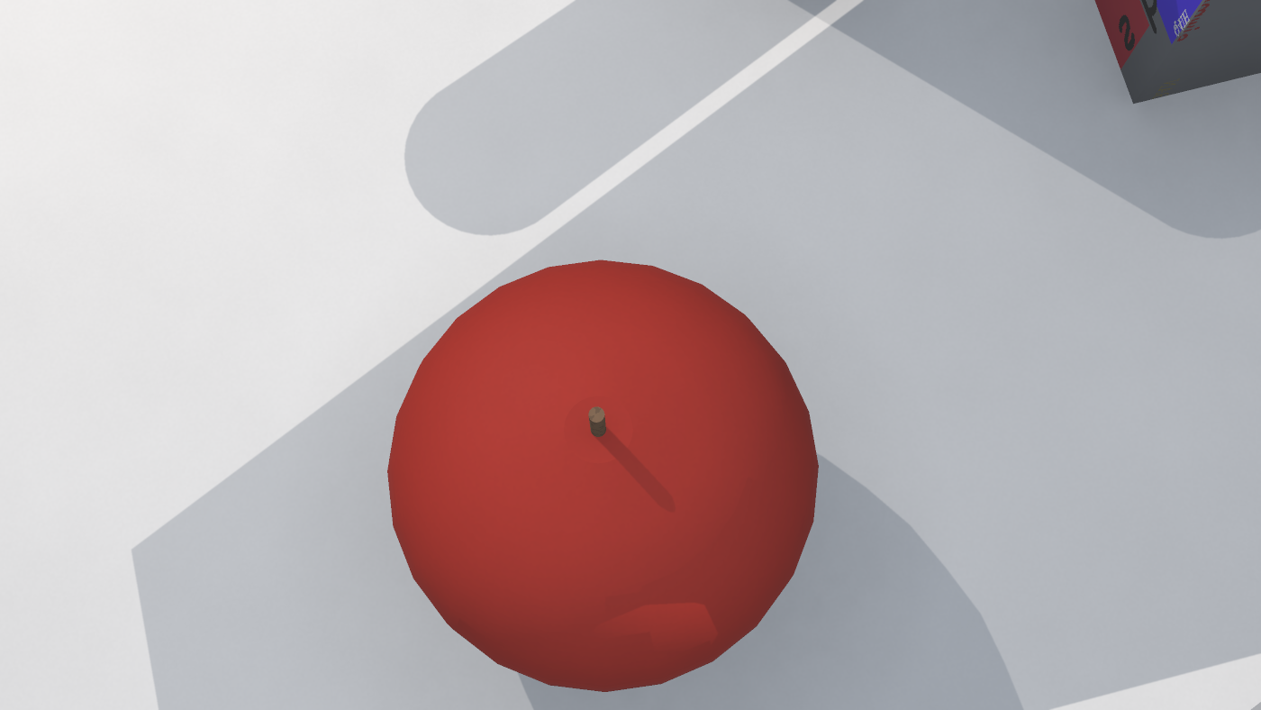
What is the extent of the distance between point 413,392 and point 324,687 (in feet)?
0.242

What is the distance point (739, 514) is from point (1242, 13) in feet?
0.486

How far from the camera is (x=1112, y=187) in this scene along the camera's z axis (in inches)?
13.58

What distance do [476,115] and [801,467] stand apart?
0.121m

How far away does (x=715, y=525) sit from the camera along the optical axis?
26.0cm

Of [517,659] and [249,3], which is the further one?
[249,3]

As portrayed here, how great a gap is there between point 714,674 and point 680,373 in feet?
0.268

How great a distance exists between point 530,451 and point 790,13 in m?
0.144

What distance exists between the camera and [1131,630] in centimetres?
32.0

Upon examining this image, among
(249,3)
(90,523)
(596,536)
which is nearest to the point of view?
(596,536)

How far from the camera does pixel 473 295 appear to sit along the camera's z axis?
0.340m

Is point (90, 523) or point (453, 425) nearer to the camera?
point (453, 425)

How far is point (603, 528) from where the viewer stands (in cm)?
25.6

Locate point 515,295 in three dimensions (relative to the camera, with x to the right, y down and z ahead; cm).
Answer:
(-2.0, -1.0, 27.8)

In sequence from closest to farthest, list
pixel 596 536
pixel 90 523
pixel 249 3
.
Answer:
1. pixel 596 536
2. pixel 90 523
3. pixel 249 3

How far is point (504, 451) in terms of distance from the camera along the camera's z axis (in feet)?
0.852

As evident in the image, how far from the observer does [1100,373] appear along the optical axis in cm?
33.4

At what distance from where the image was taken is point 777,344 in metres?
0.336

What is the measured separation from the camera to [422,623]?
0.321 meters

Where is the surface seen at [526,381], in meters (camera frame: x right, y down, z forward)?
(-0.017, 0.004, 0.263)

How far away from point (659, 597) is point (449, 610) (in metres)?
0.038

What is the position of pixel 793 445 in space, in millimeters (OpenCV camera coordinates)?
(28, 15, 273)
